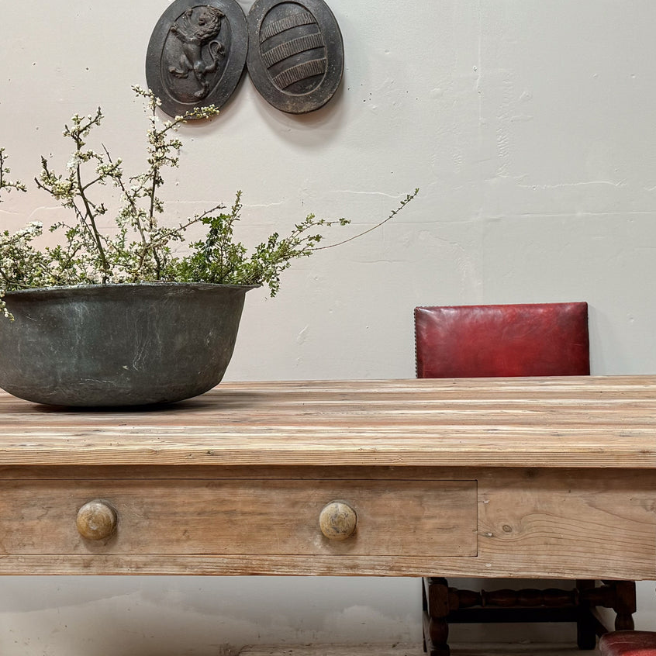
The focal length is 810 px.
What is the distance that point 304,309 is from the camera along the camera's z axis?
7.34 feet

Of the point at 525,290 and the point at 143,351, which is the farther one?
the point at 525,290

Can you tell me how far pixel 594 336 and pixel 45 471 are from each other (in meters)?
1.64

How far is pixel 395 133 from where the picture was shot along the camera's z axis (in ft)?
7.27

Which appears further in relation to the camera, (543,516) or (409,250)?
(409,250)

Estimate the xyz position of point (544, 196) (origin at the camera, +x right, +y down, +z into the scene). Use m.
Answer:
(0.58, -0.35, 2.19)

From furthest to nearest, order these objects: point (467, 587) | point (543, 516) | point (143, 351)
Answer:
point (467, 587), point (143, 351), point (543, 516)

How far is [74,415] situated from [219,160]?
1.22 meters

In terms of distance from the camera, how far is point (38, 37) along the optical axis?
2278 mm

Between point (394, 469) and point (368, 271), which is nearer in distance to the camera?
point (394, 469)

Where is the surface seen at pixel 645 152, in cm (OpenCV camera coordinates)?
(84, -47, 217)

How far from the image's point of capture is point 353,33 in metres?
2.22

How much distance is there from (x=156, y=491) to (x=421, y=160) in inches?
59.9

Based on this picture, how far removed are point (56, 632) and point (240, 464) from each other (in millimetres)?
1620

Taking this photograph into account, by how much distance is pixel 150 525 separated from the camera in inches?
35.4

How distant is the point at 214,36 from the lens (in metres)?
2.20

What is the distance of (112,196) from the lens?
2249 millimetres

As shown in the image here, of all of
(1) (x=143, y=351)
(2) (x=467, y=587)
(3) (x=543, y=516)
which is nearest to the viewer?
(3) (x=543, y=516)

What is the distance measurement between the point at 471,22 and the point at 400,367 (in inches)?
37.2

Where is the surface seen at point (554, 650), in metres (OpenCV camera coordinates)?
(0.59, 0.84, 2.07)

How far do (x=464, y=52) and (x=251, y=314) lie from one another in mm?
909

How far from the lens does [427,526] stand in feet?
2.87

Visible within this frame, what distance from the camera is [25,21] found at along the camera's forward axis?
2.28 metres
